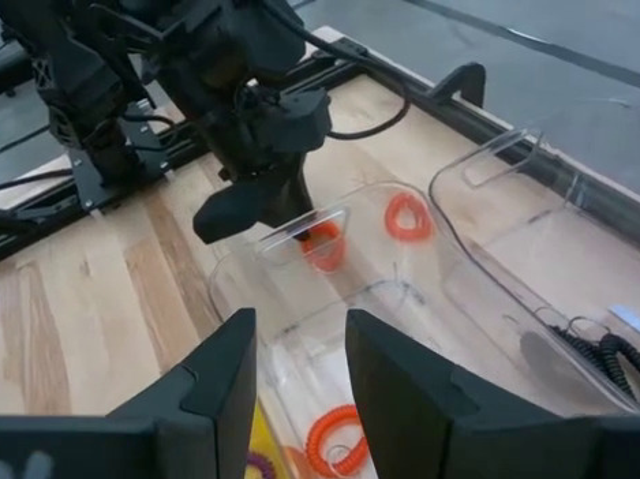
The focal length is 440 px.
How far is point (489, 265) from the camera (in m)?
0.381
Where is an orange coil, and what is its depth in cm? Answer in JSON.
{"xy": [408, 202], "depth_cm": 44.9}
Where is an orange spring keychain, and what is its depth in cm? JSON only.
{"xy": [326, 258], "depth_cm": 43.3}
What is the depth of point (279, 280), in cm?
43.2
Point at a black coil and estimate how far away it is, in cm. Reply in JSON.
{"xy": [602, 352], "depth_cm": 30.0}
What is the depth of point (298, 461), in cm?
31.9
